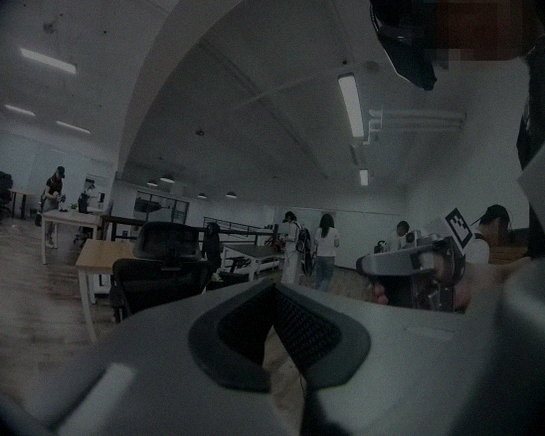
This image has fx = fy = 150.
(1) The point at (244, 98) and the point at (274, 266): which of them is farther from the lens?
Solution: point at (274, 266)
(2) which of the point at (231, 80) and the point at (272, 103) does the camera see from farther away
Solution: point at (272, 103)
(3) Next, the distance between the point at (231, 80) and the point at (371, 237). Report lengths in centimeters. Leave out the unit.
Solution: 578
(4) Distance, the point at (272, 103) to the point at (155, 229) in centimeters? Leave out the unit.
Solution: 283
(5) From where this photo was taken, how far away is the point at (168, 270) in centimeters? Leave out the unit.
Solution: 58
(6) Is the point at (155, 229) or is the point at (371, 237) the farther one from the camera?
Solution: point at (371, 237)
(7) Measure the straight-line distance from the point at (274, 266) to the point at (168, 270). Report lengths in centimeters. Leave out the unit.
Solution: 382
